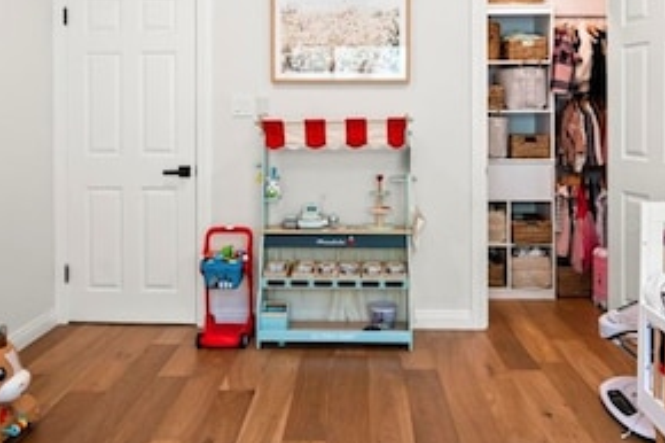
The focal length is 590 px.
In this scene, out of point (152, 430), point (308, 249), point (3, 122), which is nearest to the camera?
point (152, 430)

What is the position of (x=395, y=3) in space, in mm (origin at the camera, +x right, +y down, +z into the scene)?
(359, -1244, 3188)

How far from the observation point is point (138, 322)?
358cm

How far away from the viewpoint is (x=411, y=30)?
10.5ft

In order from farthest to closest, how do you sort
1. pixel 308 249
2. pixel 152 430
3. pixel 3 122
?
pixel 308 249 > pixel 3 122 > pixel 152 430

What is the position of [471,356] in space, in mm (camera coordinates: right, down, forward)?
(708, 660, 3101)

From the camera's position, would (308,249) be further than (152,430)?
Yes

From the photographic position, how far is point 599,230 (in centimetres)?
402

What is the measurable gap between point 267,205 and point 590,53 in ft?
8.01

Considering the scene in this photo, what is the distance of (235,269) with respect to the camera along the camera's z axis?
3126 millimetres

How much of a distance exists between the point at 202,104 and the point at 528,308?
7.87 feet

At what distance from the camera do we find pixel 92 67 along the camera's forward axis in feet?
11.0

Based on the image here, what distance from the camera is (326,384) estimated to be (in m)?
2.81

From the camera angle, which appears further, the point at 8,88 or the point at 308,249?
the point at 308,249

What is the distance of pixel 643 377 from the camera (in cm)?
219

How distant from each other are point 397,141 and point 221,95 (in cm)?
105

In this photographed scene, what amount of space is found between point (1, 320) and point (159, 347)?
0.77m

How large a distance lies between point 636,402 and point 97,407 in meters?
2.16

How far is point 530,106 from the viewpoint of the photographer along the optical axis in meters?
3.85

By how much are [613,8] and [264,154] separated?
2.12 metres

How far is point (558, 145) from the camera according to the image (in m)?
4.10

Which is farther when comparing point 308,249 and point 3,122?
point 308,249

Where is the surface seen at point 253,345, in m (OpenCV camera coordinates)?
(-0.42, 0.63, 3.27)
